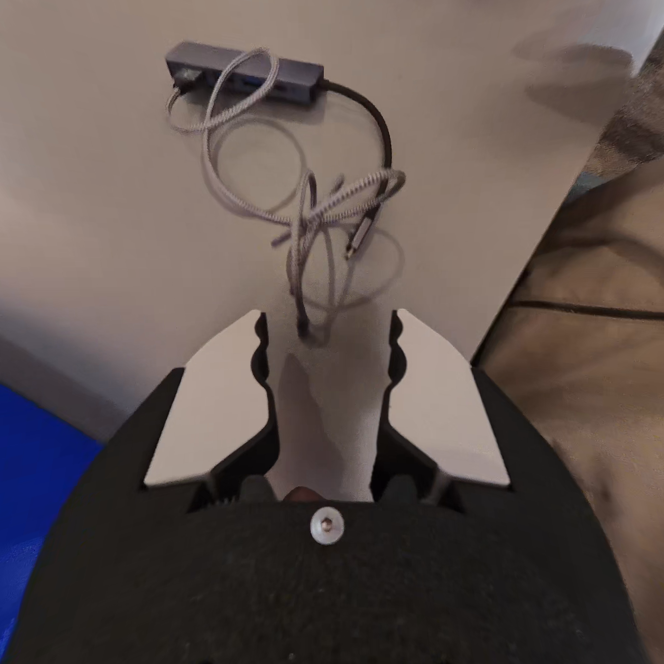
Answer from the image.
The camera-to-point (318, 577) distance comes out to four centimetres.
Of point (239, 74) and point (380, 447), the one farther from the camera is point (239, 74).
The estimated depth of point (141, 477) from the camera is six centimetres.
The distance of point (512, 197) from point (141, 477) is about twenty-four centimetres.
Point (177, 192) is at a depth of twenty centimetres.
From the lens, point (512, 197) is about nineteen centimetres away.
